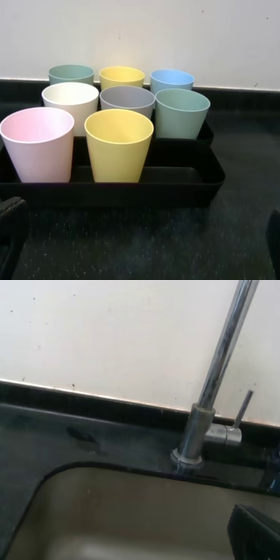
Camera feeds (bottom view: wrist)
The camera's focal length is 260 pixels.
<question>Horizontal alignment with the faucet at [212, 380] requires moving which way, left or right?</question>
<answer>right</answer>
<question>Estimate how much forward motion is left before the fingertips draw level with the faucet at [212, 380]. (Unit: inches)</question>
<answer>11.5</answer>
